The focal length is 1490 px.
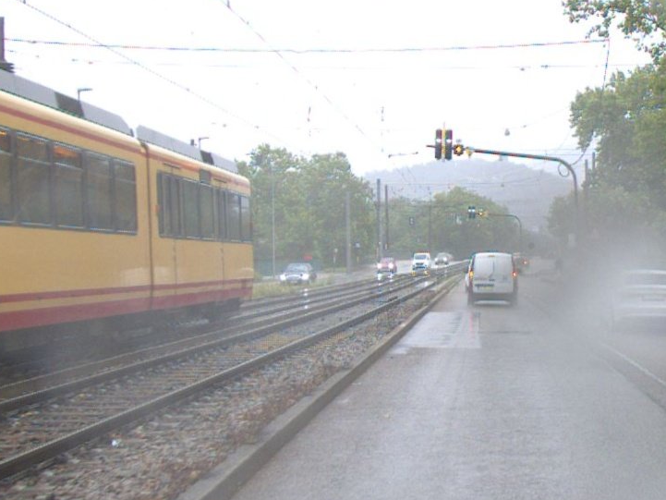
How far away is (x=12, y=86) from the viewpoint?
20.1 metres

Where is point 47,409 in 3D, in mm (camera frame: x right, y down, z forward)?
(-2946, 1592, 16025)

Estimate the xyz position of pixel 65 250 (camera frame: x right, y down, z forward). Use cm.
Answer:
(-369, 2, 2137)

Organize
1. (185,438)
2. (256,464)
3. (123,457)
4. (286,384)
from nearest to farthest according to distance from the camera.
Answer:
1. (256,464)
2. (123,457)
3. (185,438)
4. (286,384)

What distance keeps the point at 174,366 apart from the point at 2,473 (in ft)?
39.3

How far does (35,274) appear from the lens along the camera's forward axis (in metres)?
19.9

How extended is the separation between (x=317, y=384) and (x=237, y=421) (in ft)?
11.8

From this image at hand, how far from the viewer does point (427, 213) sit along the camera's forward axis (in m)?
58.8

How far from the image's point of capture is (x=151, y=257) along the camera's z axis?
86.9 ft

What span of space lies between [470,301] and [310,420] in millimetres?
36887

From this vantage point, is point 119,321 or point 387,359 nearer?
point 387,359

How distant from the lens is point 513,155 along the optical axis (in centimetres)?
5858

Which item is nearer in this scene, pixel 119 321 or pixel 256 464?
pixel 256 464

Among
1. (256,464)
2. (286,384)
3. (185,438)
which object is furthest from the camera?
(286,384)

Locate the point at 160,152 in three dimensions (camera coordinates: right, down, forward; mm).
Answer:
(-3113, -1695, 27837)

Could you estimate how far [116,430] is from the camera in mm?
13440

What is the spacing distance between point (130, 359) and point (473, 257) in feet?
95.9

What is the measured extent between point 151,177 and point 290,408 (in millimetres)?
13250

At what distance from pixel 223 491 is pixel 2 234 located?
32.6 feet

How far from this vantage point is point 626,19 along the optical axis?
57950 millimetres

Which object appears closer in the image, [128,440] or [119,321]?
[128,440]

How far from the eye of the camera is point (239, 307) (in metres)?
37.1

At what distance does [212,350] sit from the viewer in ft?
83.8
